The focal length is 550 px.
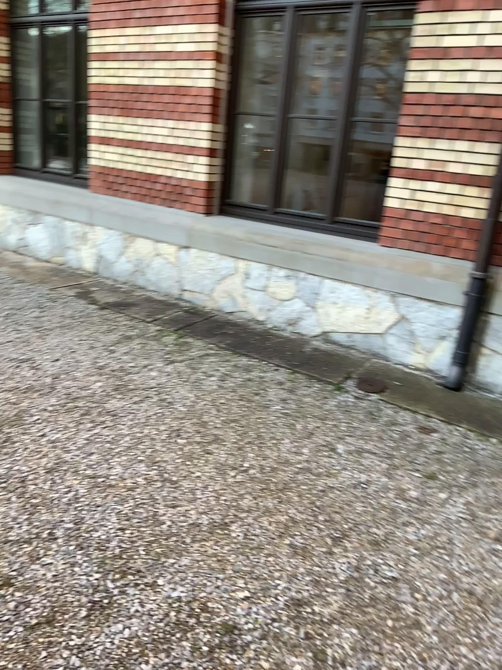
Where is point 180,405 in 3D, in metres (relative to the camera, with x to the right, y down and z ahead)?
(-0.42, 0.47, 3.31)

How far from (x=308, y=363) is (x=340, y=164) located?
1685 mm

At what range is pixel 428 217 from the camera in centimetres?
393

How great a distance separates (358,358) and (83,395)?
2.02 metres

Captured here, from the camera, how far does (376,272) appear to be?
4.17m

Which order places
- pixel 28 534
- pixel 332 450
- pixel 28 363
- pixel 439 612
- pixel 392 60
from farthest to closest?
pixel 392 60, pixel 28 363, pixel 332 450, pixel 28 534, pixel 439 612

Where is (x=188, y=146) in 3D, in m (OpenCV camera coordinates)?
(-0.56, -1.63, 4.98)

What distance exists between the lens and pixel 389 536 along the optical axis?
7.67ft

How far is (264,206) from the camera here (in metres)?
4.91

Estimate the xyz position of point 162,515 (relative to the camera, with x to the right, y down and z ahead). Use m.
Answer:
(-0.37, 0.79, 2.33)

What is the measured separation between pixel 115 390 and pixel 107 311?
156cm

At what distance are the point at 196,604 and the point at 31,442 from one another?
1320mm

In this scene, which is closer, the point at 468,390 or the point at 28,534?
the point at 28,534

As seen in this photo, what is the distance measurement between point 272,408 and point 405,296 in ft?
4.68

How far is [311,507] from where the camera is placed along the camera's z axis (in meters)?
2.48

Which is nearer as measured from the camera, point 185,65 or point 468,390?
point 468,390

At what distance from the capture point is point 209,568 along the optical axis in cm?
207

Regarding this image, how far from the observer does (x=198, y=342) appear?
4312 millimetres

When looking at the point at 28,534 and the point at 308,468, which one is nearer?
the point at 28,534

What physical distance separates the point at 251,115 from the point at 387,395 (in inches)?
107

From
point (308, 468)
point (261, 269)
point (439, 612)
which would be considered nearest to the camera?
point (439, 612)

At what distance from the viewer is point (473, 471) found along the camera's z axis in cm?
290

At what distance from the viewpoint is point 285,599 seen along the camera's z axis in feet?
6.43
